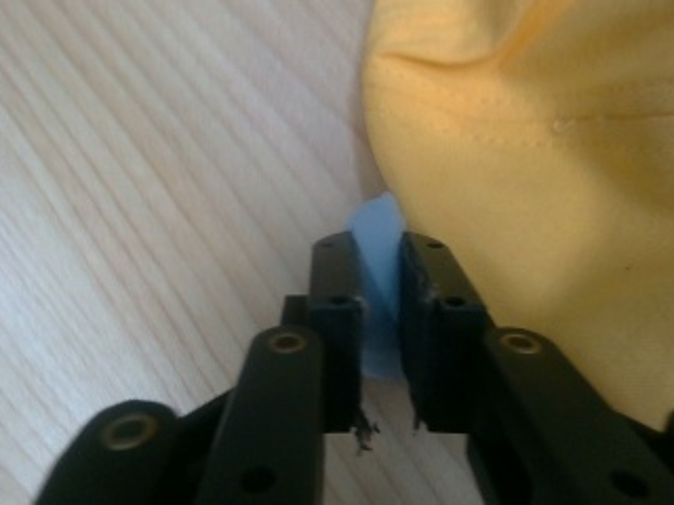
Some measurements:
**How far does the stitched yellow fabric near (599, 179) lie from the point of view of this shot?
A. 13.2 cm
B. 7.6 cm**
A. 13.2 cm

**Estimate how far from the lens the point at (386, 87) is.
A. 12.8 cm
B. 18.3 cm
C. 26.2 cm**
A. 12.8 cm

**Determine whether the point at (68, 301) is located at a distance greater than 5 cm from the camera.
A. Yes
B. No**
A. Yes

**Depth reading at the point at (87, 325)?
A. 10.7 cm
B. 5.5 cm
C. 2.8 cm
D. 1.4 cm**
A. 10.7 cm

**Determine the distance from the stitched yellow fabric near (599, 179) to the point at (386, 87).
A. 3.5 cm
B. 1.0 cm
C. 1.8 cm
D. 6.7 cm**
D. 6.7 cm

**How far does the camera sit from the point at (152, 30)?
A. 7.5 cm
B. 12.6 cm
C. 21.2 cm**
B. 12.6 cm

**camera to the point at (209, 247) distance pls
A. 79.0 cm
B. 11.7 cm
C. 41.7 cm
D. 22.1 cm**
B. 11.7 cm

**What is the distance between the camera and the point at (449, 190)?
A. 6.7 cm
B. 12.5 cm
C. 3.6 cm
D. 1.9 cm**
B. 12.5 cm

